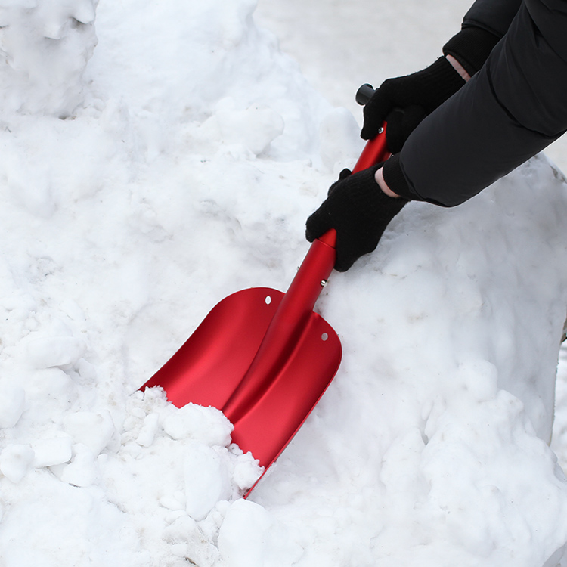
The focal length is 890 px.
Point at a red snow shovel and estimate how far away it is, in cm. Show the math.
Position in the image: (264, 351)
Edges: (225, 414), (384, 133)
Size in the image = sqrt((384 - 225)^2 + (414 - 133)^2) = 323 px
Real size ≈ 43.0 cm
Depth = focal length * real size / size in the image = 890 * 43.0 / 323 = 118.5 cm
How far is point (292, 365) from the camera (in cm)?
118.5
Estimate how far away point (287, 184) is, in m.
1.305
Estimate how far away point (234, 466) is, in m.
1.110
